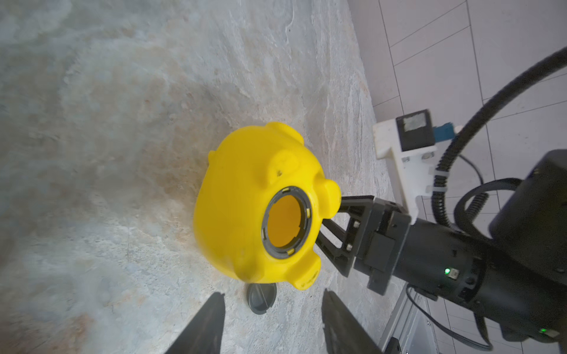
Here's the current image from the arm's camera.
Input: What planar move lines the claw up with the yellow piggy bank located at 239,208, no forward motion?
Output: Left 2.0 centimeters, up 2.5 centimeters
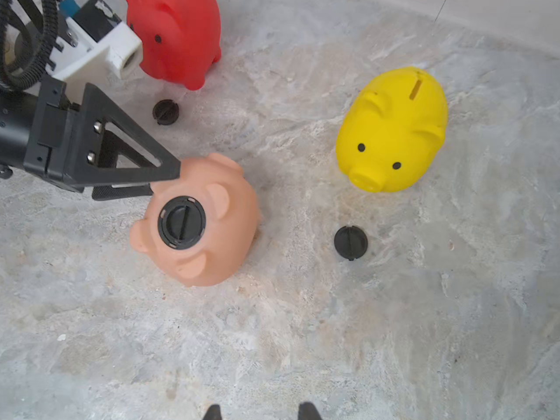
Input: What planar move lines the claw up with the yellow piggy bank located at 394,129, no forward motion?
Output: Right 12.0 centimeters, up 5.9 centimeters
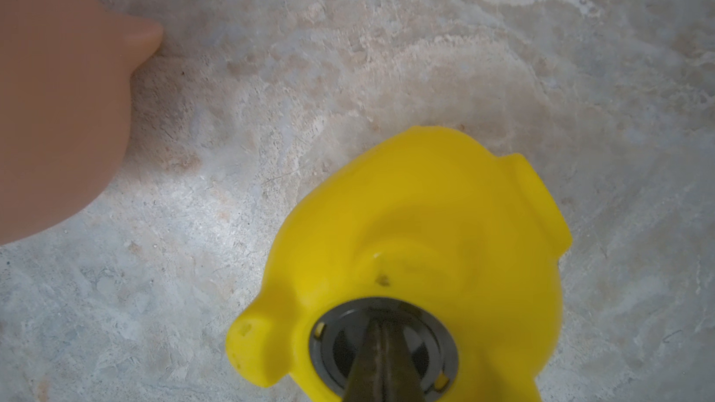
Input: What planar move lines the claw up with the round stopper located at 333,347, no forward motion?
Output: Left 1.6 centimeters, down 0.3 centimeters
